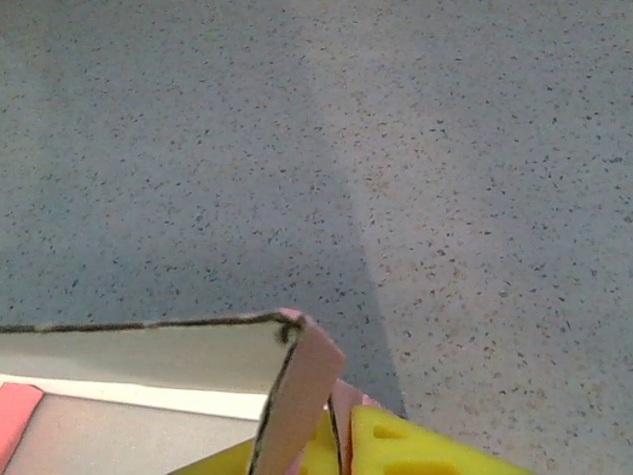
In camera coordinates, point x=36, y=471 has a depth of 23.0 centimetres.
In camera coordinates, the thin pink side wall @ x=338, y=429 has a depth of 7.8 centimetres.
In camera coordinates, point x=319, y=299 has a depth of 25.5 centimetres.
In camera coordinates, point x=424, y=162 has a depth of 29.9 centimetres.
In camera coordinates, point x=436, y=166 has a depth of 29.5 centimetres.
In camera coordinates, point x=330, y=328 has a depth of 24.4 centimetres.
